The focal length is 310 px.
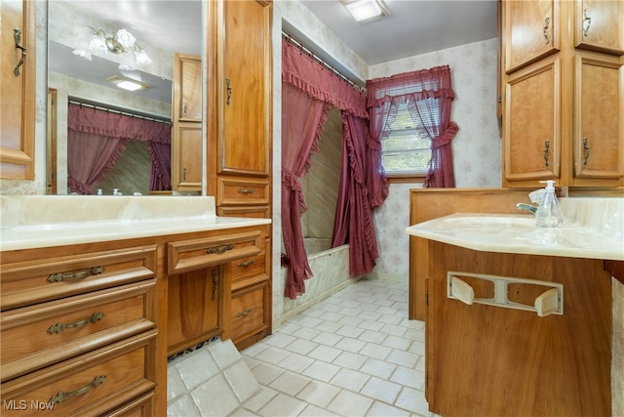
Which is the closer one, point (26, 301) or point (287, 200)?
point (26, 301)

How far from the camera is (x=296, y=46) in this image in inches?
105

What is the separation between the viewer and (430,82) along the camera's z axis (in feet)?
11.4

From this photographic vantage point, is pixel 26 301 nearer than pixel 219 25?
Yes

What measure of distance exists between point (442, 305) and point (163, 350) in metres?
1.10

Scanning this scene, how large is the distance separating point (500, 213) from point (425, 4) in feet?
6.04

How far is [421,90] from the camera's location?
3516 millimetres

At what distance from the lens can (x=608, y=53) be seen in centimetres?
170

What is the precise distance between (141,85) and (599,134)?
8.08 ft

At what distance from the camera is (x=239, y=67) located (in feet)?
6.59

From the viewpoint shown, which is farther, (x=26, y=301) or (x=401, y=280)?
(x=401, y=280)

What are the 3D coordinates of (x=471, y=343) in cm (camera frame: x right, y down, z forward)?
(61, 52, 120)

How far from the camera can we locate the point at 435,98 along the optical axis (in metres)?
3.44

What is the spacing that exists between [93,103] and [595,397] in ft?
7.48

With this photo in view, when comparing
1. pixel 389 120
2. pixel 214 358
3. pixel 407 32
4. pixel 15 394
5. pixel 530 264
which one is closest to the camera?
pixel 15 394

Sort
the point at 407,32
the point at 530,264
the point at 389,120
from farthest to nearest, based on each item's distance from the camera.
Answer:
1. the point at 389,120
2. the point at 407,32
3. the point at 530,264

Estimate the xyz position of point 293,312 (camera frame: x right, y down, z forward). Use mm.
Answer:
(-152, 870, 2625)

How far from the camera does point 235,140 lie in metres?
1.99

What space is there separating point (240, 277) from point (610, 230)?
181 centimetres

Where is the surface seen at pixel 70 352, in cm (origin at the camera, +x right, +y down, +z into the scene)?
(-69, 41, 89)

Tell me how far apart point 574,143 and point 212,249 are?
6.51 feet

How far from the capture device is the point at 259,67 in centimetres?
217

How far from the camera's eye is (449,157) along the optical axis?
340 cm
